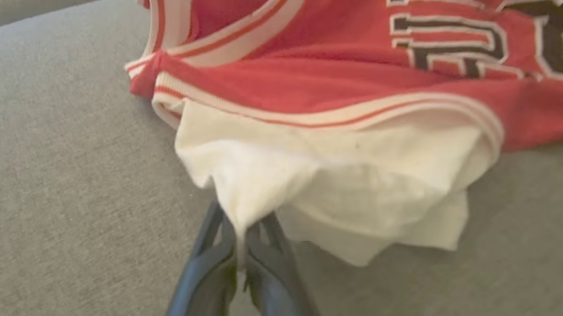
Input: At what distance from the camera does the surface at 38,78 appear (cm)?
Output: Close to 19.7 cm.
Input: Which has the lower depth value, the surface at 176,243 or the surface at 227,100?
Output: Should be the surface at 176,243.
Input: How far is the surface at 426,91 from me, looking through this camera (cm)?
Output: Estimated at 16.4 cm.
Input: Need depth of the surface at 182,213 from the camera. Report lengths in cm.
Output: It's about 14.0 cm away.
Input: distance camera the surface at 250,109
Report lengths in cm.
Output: Around 15.7 cm.
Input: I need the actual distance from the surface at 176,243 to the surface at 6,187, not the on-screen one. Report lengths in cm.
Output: It comes to 8.3 cm.
